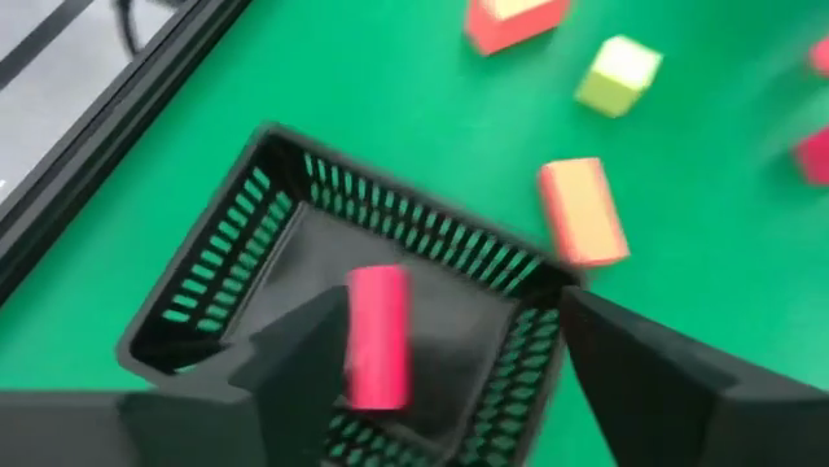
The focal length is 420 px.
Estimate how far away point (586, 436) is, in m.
0.209
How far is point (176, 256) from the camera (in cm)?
16.7
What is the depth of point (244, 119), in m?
0.252
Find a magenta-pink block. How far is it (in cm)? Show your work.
Position in the image: (377, 334)
Edges: (377, 265), (377, 410)
Apparent size = 410 - 265 = 145 px
Physical size: about 6.5 cm
Distance = focal length * physical size / apparent size = 420 * 6.5 / 145 = 18.8 cm
